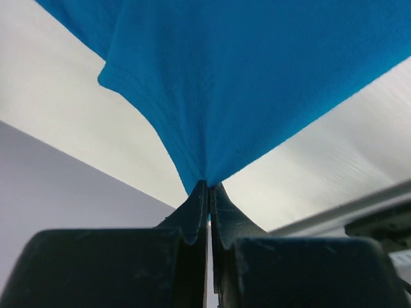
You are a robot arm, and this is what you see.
- How far is the blue cloth at pixel 257,77 from me, looking through this camera? Report lengths in mm. Digits only.
= 131
- What distance is there between the point at 74,150 and the point at 348,192? Report lengths in mm. Digits only.
= 324
- Which is nearer to us in this shot, the point at 74,150 or the point at 77,280?
= point at 77,280
